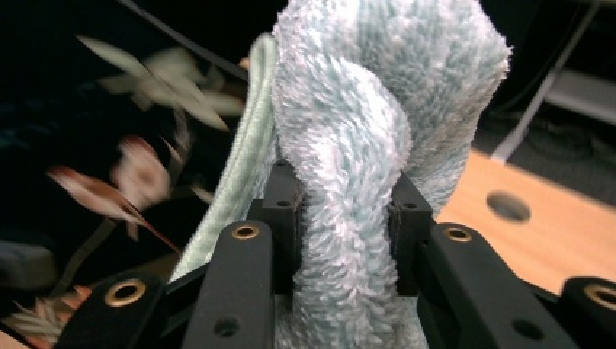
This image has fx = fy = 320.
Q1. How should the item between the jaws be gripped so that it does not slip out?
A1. Pinch a thick fold firmly.

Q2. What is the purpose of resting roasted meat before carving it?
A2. To help it retain its juices.

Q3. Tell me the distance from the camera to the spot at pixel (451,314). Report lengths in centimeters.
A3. About 6.3 cm from the camera.

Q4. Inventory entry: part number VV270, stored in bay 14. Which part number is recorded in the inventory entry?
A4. The recorded part number is VV270.

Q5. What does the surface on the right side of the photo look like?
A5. It is a light, wood-coloured surface with a round, dark opening in it.

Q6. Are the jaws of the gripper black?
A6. Yes, the jaws of the gripper are black.

